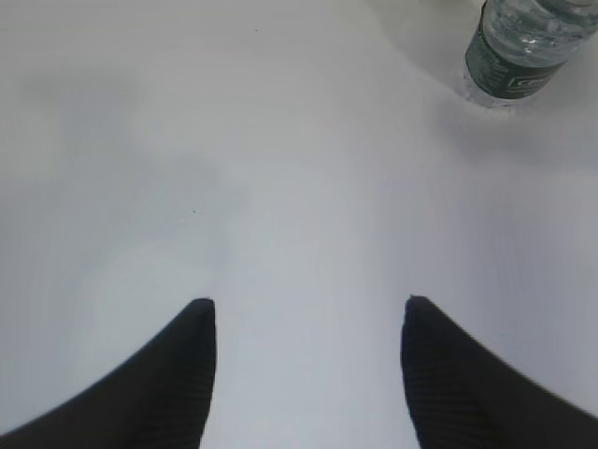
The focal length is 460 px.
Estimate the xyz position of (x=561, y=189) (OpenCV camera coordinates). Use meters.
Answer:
(0.188, -0.014, 0.334)

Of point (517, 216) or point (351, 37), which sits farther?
point (351, 37)

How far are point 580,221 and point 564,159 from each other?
0.05m

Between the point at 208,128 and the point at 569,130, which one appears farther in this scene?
the point at 208,128

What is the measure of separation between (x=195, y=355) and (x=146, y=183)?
0.32 metres

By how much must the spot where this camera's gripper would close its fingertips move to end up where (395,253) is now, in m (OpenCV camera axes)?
(0.071, 0.003, 0.231)

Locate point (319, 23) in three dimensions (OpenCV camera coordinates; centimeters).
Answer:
(1.6, -15.4, 38.5)

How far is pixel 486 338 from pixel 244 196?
0.21 m

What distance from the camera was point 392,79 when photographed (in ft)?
1.21

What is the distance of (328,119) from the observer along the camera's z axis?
37.3cm

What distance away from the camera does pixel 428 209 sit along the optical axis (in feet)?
1.15

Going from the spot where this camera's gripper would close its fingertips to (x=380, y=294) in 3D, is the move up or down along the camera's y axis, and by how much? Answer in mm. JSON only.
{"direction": "down", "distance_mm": 33}

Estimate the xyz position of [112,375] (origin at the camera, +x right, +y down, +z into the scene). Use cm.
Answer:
(-3.3, 2.9, 8.2)

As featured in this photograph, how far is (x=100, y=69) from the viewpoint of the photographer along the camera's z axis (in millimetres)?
420

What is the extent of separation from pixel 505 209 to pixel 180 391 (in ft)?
1.00

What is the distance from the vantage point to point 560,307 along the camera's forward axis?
0.33m

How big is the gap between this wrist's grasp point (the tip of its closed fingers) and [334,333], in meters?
0.24

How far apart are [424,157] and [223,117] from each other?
170 mm

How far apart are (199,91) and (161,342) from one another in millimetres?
337

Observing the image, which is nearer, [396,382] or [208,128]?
[396,382]

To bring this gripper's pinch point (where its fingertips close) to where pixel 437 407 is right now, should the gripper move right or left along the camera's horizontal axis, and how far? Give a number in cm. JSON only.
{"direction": "right", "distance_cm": 2.6}

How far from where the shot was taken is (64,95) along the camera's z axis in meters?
0.42

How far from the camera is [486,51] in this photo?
28.7cm

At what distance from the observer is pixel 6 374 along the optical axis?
0.41 metres

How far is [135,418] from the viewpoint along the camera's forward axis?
6.8 centimetres
